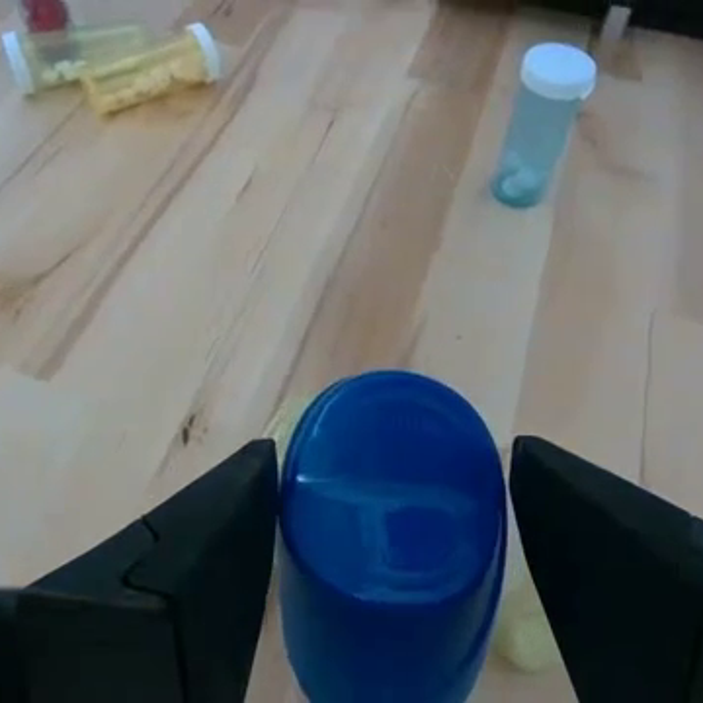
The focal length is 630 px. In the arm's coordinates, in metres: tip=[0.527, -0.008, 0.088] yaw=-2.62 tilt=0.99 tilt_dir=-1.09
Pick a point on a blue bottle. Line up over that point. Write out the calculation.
Blue bottle: pixel (391, 512)
Spot straight below the gripper: (395, 467)
Offset right in the picture ≈ -0.002 m
Offset up in the picture ≈ -0.011 m
Picture right, in the arm's axes = (cos(yaw), sin(yaw)) = (cos(-2.62), sin(-2.62)) = (-0.867, -0.498)
Picture up, in the arm's axes = (-sin(yaw), cos(yaw)) = (0.498, -0.867)
Move = offset right × picture right + offset up × picture up = -0.002 × (-0.867, -0.498) + (-0.011) × (0.498, -0.867) = (-0.004, 0.011) m
Goal = tip + move = (0.527, -0.008) + (-0.004, 0.011) = (0.523, 0.003) m
Length of the move = √((-0.004)² + 0.011²) = 0.012 m
Lined up before moving (within 0.02 m)? 0.012 < 0.02, so yes
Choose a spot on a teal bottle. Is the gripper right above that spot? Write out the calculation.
Teal bottle: pixel (536, 127)
Spot straight below the gripper: (395, 467)
Offset right in the picture ≈ 0.070 m
Offset up in the picture ≈ 0.168 m
Picture right, in the arm's axes = (cos(yaw), sin(yaw)) = (cos(-2.62), sin(-2.62)) = (-0.867, -0.498)
Picture up, in the arm's axes = (-sin(yaw), cos(yaw)) = (0.498, -0.867)
Move = offset right × picture right + offset up × picture up = 0.070 × (-0.867, -0.498) + 0.168 × (0.498, -0.867) = (0.023, -0.181) m
Goal = tip + move = (0.527, -0.008) + (0.023, -0.181) = (0.550, -0.189) m
Length of the move = √(0.023² + (-0.181)²) = 0.182 m
Lined up (within 0.02 m)? 0.182 ≥ 0.02, so no
